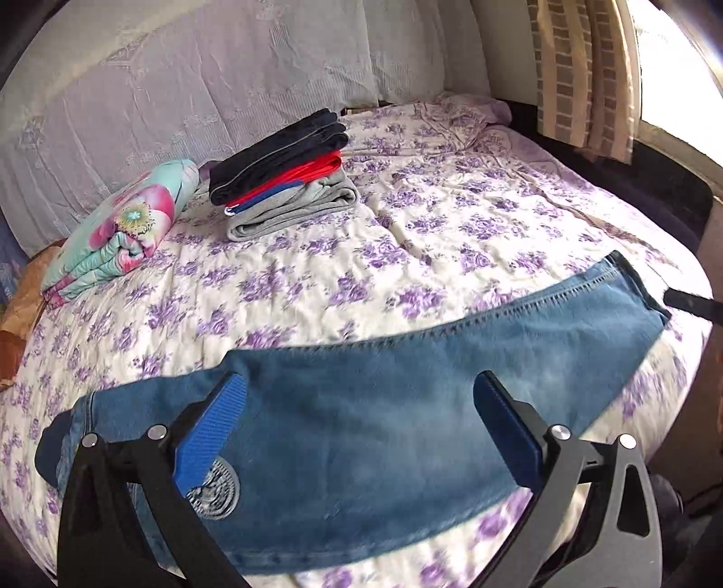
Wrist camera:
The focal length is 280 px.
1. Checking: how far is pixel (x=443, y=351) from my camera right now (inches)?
Pixel (x=443, y=351) sits about 7.9 in away.
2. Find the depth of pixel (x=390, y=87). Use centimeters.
65.7 cm or so.
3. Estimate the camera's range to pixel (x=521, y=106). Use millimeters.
629 mm, roughly.
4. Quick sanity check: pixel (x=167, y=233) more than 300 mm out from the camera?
Yes
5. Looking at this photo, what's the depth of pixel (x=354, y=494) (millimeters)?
That's 136 mm.
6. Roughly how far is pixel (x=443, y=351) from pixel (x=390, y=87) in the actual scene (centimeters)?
Best guess: 80.5 cm.
